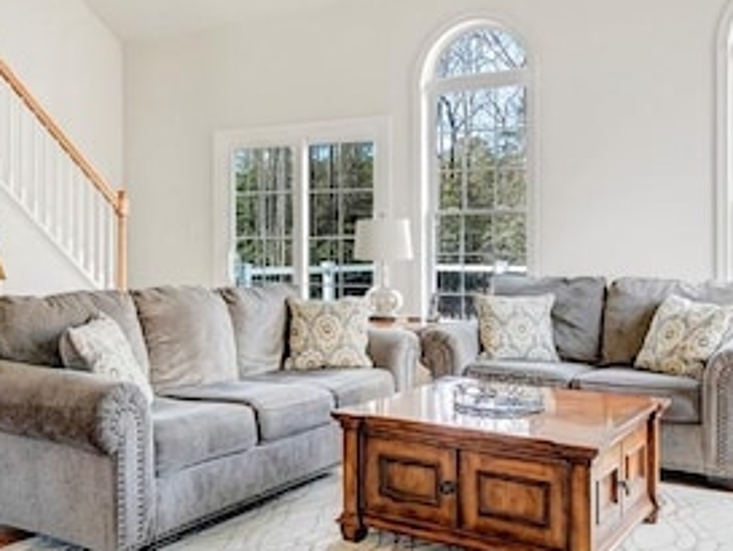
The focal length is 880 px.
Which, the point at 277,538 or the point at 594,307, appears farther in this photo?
the point at 594,307

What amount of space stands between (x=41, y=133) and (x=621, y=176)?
4.27 m

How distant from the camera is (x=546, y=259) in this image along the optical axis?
5.84m

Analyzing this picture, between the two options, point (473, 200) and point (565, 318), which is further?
point (473, 200)

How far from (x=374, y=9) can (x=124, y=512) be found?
448 centimetres

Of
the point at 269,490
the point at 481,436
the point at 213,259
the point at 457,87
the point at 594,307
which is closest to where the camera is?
the point at 481,436

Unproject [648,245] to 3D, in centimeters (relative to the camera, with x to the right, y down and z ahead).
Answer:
(170, -19, 552)

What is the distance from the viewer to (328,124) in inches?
264

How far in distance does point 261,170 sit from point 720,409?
4.09m

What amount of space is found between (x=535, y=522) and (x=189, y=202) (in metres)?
5.09

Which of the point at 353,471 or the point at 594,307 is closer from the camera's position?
the point at 353,471

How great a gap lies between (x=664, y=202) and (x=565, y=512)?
289 centimetres

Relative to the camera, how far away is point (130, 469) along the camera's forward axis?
3113 mm

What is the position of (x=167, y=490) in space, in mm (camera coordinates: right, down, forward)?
(-746, 798, 3293)

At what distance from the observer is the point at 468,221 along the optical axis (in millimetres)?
6249

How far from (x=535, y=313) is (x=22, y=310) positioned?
2924 mm

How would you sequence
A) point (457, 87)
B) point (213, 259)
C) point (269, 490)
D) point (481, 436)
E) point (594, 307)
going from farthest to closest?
point (213, 259) > point (457, 87) > point (594, 307) > point (269, 490) > point (481, 436)

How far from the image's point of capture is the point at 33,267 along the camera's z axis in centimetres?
595

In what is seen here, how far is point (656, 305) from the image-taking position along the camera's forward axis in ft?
16.6

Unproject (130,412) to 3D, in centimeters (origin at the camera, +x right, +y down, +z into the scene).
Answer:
(-84, 48, 310)

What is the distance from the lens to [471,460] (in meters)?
3.26

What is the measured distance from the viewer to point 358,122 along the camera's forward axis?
258 inches

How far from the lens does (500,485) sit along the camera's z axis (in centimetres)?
321
